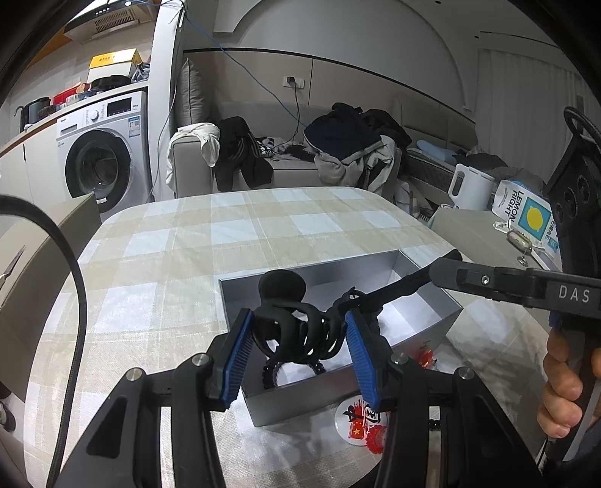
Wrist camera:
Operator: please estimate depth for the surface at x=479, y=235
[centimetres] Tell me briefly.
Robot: The range from the camera to the surface at x=479, y=235 is 35.0 cm.
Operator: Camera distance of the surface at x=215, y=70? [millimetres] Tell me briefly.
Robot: The range from the camera to the surface at x=215, y=70 is 1282 mm.
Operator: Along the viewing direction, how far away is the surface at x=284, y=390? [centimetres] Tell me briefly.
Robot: The distance between the lens and the surface at x=284, y=390 is 10.2 cm.
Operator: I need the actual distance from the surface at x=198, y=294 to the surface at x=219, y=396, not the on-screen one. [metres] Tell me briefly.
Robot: The distance of the surface at x=198, y=294 from the surface at x=219, y=396 is about 0.201 m.
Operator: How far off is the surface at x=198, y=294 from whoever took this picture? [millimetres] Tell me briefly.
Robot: Measured from the camera, the surface at x=198, y=294 is 240 mm away.
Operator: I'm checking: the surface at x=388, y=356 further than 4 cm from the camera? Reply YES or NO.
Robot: YES
